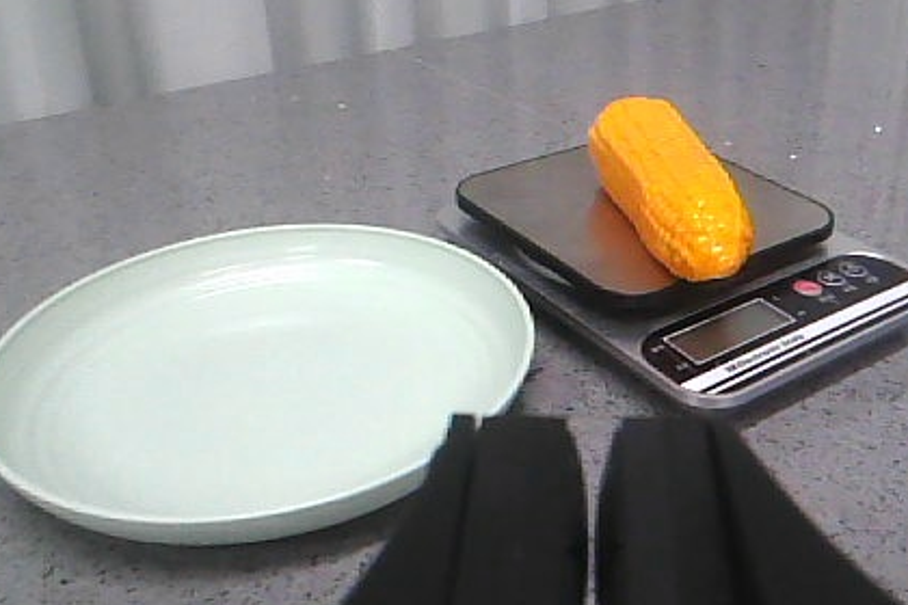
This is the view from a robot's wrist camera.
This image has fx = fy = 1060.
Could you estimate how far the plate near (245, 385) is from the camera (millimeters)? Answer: 415mm
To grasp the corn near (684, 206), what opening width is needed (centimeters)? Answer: 4.4cm
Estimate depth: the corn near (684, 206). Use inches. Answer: 16.7in
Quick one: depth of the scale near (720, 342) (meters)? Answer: 0.414m
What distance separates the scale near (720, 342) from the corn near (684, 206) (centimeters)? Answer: 5.6cm
